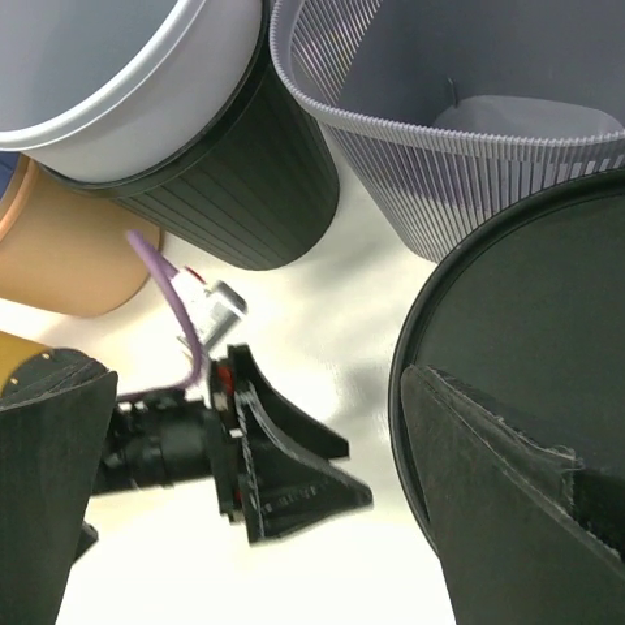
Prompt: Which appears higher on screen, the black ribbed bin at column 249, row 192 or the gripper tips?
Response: The black ribbed bin at column 249, row 192.

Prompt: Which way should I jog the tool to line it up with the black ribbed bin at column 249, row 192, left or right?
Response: Left.

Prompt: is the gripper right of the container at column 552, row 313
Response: No.

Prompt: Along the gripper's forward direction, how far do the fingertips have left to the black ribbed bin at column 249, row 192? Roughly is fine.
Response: 28 centimetres.

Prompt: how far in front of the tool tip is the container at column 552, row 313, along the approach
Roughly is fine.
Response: 9 centimetres.

